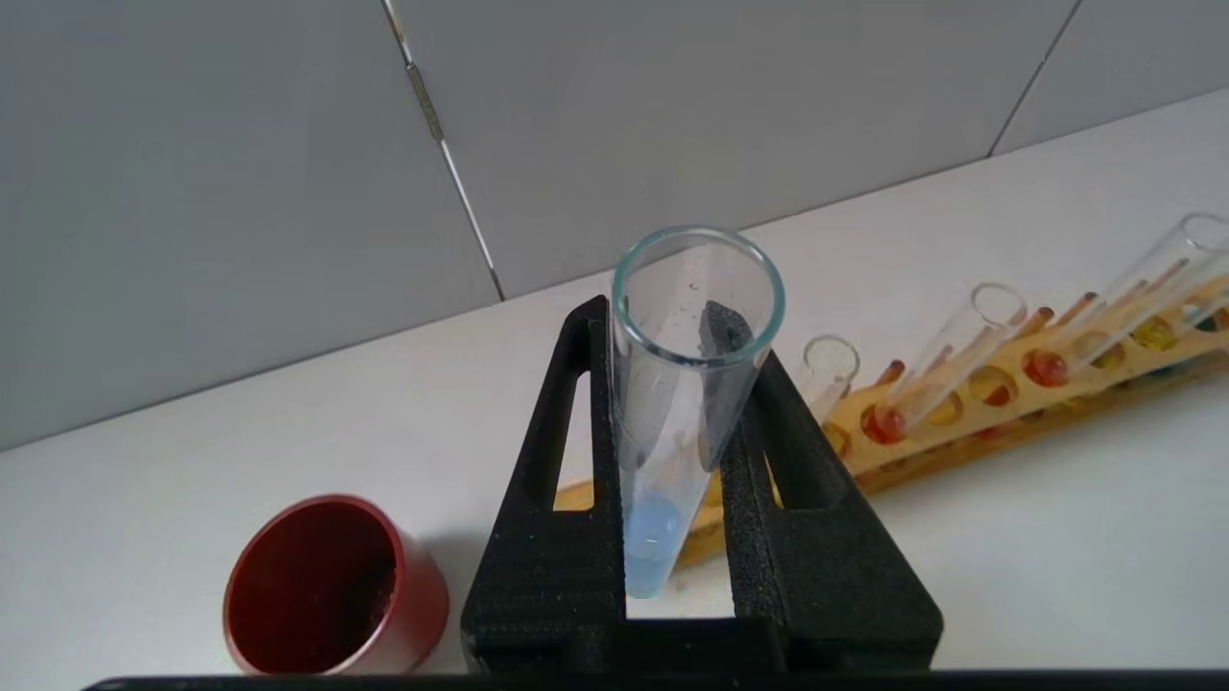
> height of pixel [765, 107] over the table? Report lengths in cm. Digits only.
11.6
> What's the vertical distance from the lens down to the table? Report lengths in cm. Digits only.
37.3
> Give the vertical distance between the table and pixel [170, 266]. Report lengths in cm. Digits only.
12.2
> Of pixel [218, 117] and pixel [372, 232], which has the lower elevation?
pixel [372, 232]
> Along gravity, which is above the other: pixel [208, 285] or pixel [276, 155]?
pixel [276, 155]
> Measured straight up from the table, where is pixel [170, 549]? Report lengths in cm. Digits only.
0.0
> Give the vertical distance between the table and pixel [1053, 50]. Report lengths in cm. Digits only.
9.7
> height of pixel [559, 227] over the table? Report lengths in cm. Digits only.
6.2
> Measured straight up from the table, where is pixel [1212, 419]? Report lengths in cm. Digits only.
0.0
